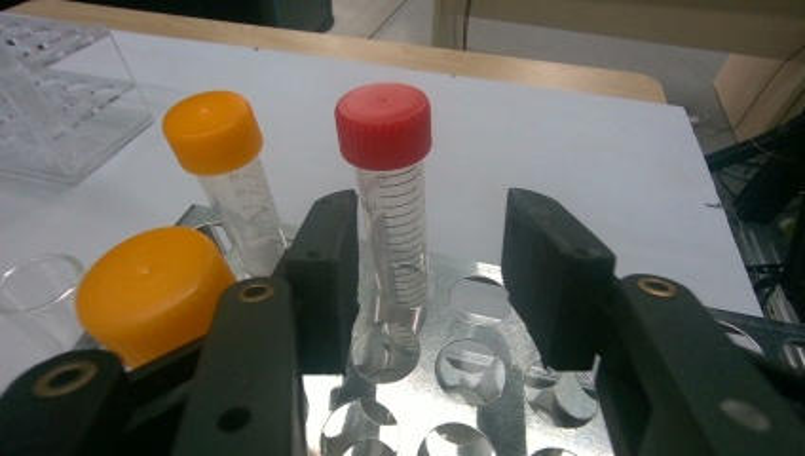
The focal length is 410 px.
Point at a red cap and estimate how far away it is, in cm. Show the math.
Position in the image: (384, 109)
Edge pixels: (336, 127), (430, 127)
Apparent span = 430 - 336 = 94 px
True span ~ 2.0 cm
Depth = focal length * true span / apparent span = 410 * 2.0 / 94 = 8.7 cm
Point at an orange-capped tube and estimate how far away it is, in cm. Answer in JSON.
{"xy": [152, 287], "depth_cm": 5.9}
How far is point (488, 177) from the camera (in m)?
0.281
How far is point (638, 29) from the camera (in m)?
1.299
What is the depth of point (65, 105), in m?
0.259
